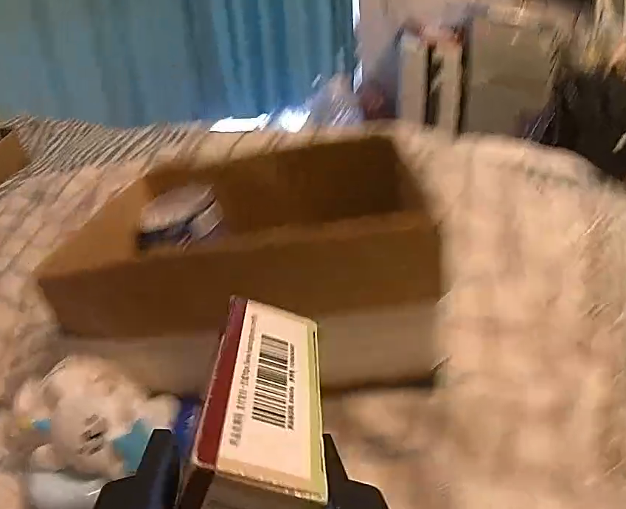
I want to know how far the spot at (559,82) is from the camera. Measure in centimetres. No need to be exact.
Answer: approximately 132 centimetres
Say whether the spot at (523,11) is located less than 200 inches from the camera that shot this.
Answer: yes
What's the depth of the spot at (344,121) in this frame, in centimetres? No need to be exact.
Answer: approximately 191 centimetres
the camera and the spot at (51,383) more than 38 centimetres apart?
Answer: no
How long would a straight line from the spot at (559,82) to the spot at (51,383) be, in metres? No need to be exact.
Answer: approximately 1.63 metres
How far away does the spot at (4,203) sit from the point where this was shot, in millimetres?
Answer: approximately 639 millimetres
